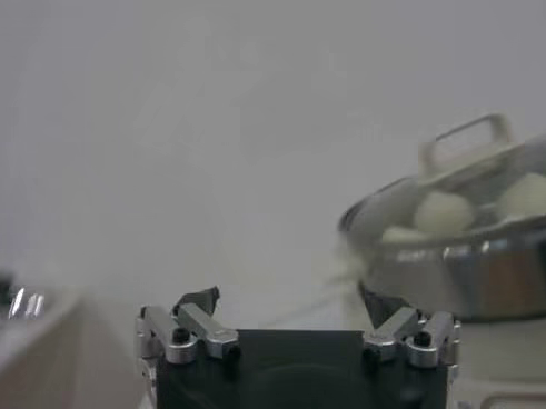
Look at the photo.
The covered steamer @ x=543, y=272 is at a depth of 0.239 m.
Along the camera's viewing axis, the spot at pixel x=354, y=29 is 0.656 m out.
From the lens, the spot at pixel x=9, y=246 is about 0.676 m away.
The depth at the spot at pixel x=127, y=22 is 0.647 m.
Looking at the spot at pixel x=65, y=369 and the spot at pixel x=497, y=173, the camera sits closer to the spot at pixel x=497, y=173.
From the look of it, the spot at pixel x=228, y=41 is 0.653 m from the camera.
From the lens, the spot at pixel x=73, y=225 is about 0.675 m away.
